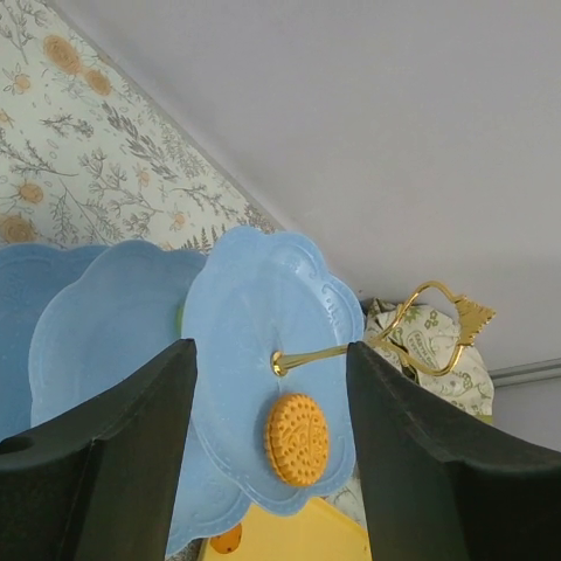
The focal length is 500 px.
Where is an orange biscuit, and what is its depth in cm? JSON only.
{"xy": [296, 438], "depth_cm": 26.5}
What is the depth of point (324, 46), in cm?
51.1
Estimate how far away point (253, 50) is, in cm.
52.7
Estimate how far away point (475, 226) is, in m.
0.690
